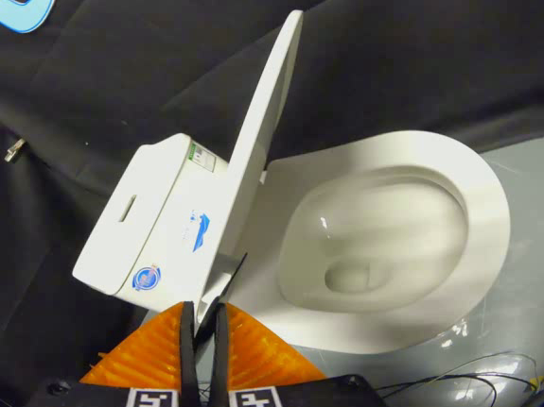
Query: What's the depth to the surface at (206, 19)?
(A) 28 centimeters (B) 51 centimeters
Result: B
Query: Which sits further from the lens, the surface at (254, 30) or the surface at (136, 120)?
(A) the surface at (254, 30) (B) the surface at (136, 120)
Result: B
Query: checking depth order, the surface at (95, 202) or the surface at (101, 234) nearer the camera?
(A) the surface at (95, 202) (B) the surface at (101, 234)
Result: B
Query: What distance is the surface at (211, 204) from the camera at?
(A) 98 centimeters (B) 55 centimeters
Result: B
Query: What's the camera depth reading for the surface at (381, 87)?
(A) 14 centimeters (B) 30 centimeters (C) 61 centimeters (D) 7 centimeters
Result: C
